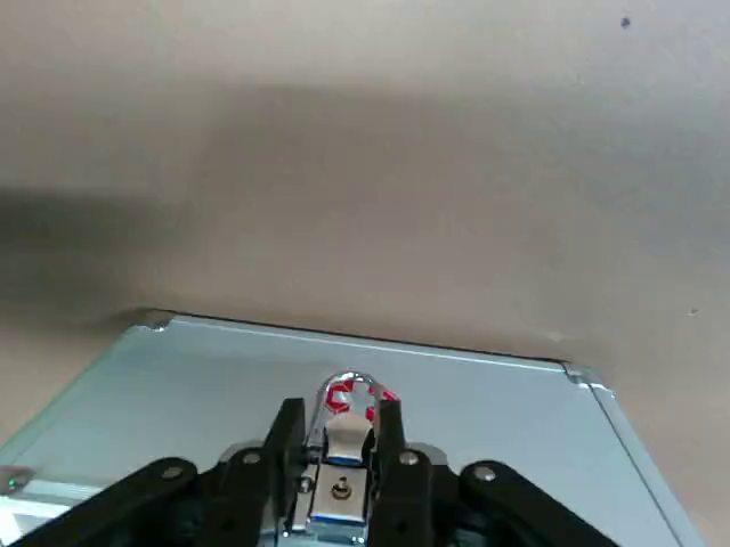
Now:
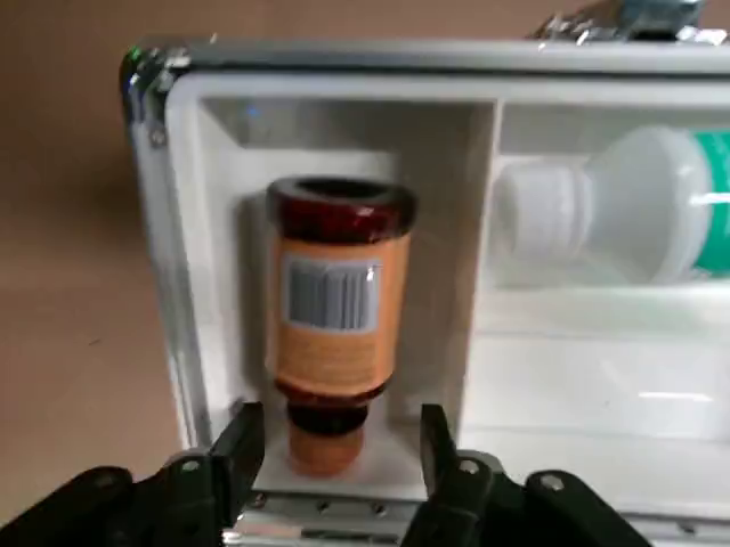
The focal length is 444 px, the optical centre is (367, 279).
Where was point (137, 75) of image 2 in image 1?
moved
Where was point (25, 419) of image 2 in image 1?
out of view
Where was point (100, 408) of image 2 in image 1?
hidden
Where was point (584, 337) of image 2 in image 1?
out of view
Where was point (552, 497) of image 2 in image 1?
on the gripper
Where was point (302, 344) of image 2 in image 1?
out of view
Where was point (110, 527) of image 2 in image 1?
on the gripper
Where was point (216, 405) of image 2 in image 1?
out of view
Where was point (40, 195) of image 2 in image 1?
out of view
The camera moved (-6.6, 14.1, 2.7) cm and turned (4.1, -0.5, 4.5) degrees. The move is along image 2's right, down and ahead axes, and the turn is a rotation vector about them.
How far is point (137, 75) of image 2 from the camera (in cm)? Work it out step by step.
Same point in image 1: it moved, so can't triangulate
Depth by eye ≈ 10.8 cm
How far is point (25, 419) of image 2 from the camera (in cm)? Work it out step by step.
Same point in image 1: out of view, so can't triangulate
Depth by eye ≈ 30.8 cm
